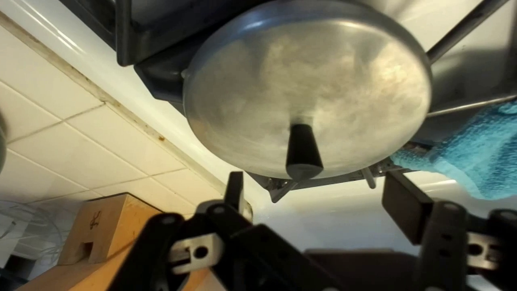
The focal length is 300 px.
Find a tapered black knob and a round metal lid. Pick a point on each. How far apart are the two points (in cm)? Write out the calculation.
Tapered black knob: at (303, 149), depth ~ 17.6 cm
Round metal lid: at (343, 81), depth ~ 16.0 cm
Difference in the image plane ~ 4.2 cm
Depth difference = 17.6 - 16.0 = 1.6 cm
Straight-line distance = sqrt(difference in the image plane**2 + depth difference**2) = sqrt(4.2**2 + 1.6**2) = 4.5 cm
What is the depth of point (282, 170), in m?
0.24
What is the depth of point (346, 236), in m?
0.39
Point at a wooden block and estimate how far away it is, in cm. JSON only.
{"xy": [101, 230], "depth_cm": 37.5}
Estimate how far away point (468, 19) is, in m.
0.15
